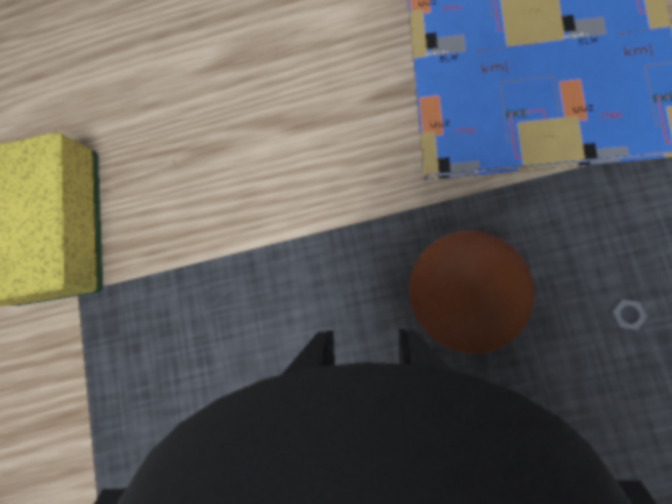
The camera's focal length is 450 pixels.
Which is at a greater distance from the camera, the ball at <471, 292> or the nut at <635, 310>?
Probably the nut.
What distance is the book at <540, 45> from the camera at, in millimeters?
About 281 mm from the camera.
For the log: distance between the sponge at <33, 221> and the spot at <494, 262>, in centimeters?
Best guess: 27.9 cm.
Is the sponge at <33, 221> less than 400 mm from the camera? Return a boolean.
true
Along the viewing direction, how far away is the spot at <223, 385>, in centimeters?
Its depth is about 29.8 cm.
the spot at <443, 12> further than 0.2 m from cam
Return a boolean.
true
